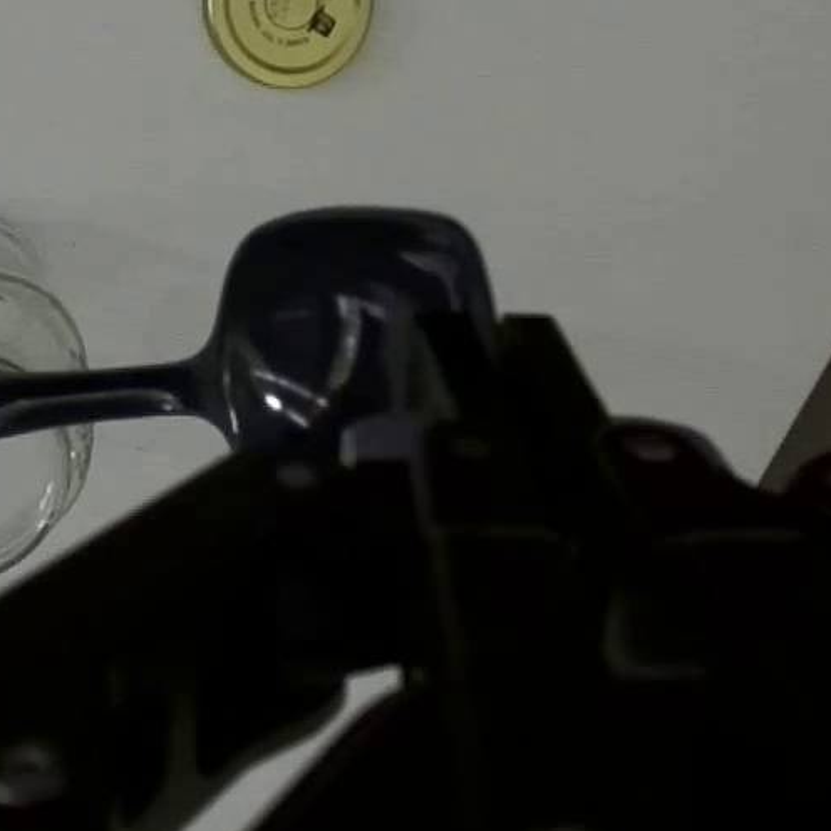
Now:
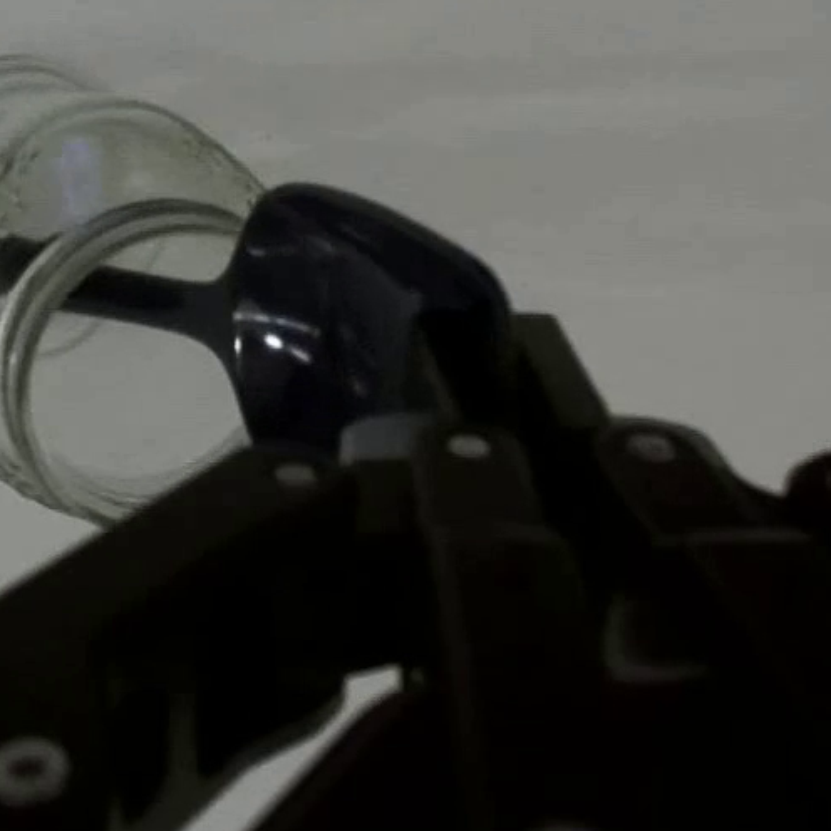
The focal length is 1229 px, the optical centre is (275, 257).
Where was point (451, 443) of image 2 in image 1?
on the gripper
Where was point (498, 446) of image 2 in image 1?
on the gripper
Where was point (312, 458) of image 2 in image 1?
on the gripper
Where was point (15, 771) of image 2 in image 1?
on the gripper
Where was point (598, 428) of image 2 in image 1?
on the gripper
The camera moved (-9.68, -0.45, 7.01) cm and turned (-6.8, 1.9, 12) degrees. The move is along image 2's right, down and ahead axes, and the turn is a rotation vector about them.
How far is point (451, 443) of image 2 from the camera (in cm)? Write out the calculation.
In image 1: it moves with the camera, so can't triangulate
Depth ≈ 12.8 cm
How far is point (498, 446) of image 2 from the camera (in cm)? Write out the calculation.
In image 1: it moves with the camera, so can't triangulate
Depth ≈ 12.7 cm
